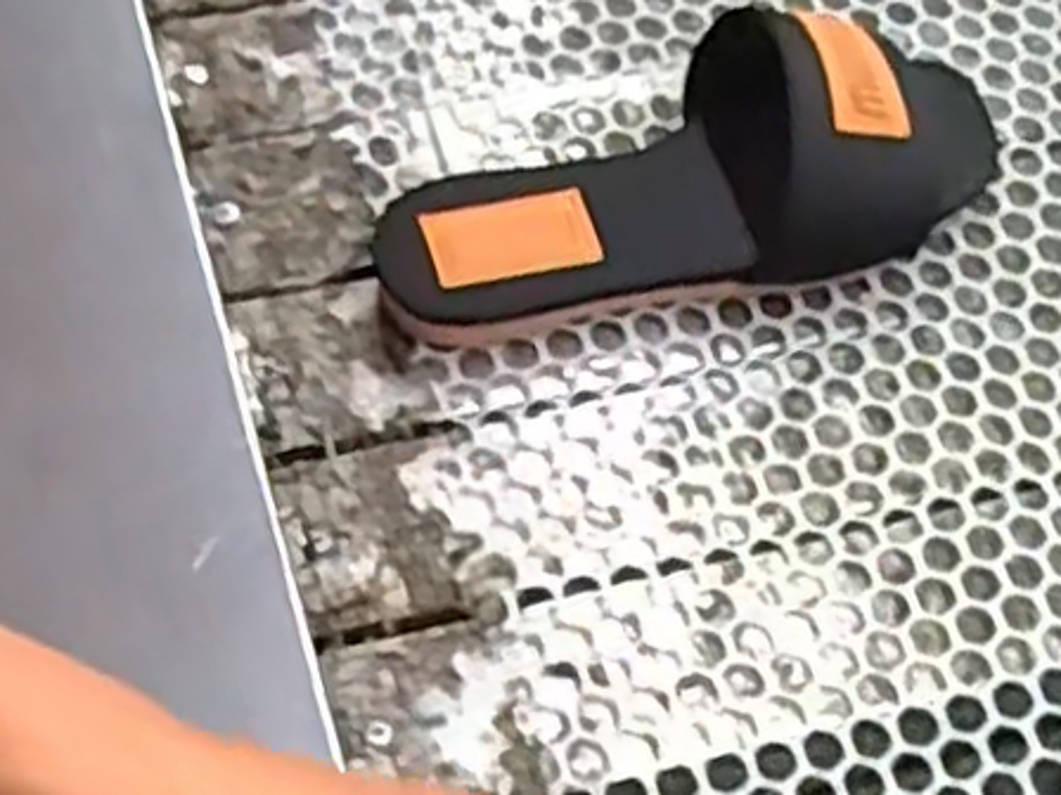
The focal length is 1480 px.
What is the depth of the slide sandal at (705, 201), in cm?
49.8
